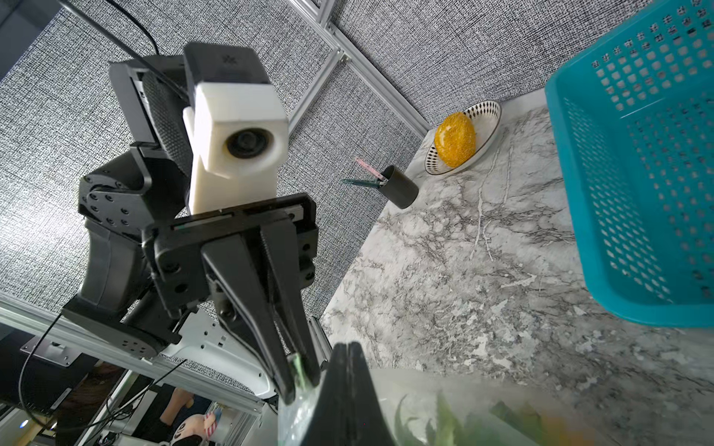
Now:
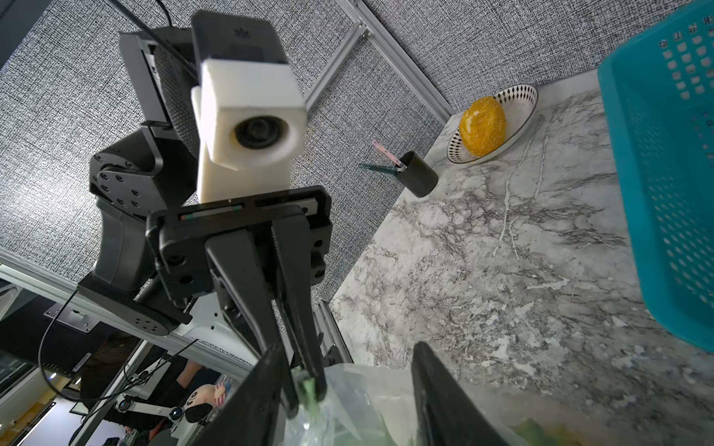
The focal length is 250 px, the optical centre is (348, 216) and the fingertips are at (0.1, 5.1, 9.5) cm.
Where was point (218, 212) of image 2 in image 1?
[210, 221]
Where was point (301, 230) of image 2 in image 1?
[289, 234]
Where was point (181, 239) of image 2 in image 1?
[176, 247]
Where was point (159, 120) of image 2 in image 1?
[148, 141]
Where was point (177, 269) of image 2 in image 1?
[173, 277]
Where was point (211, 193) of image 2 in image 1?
[203, 204]
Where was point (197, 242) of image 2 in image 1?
[193, 248]
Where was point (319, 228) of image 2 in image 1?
[306, 232]
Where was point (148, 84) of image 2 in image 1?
[137, 108]
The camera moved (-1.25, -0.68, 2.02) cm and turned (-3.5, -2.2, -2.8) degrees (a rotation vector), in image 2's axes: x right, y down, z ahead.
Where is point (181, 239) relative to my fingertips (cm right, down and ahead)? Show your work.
Same point in image 1: (176, 247)
Lens distortion: small
Without the rotation = (176, 247) rotated by (3.5, 2.2, 2.8) degrees = (190, 223)
Disparity in y = 223 - 239 = -16 px
Pixels from centre = 223 - 216 = 7 px
Depth = (focal length * move down - pixels from centre * move ahead) / disparity = (250 * (-0.68) - 7 * 2.02) / (-16) = (-170 - 14.14) / (-16) = -184.14 / (-16) = 11.5 cm
Right of the camera = (x - centre x) * depth / focal length = (181 - 348) * 11.5 / 250 = -7.7 cm
Down from the camera = (y - centre y) * depth / focal length = (239 - 216) * 11.5 / 250 = 1.1 cm
Offset = (right, down, depth) - fingertips = (-7.7, 1.1, 11.5) - (0.1, 5.1, 9.5) = (-7.8, -4.0, 2.0) cm
Would closing now pinch that exact spot? no
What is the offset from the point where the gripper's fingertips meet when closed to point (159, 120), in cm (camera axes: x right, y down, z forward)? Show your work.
Same point in image 1: (148, 141)
Lens distortion: small
Without the rotation = (148, 141) rotated by (3.5, 2.2, 2.8) degrees = (163, 117)
Disparity in x = 163 - 159 = 4 px, too small to triangulate
Estimated depth: about 17.8 cm
Right of the camera: about -13.5 cm
Down from the camera: about -6.4 cm
Offset = (right, down, depth) - fingertips = (-13.5, -6.4, 17.8) - (0.1, 5.1, 9.5) = (-13.6, -11.5, 8.3) cm
Would closing now pinch that exact spot? no
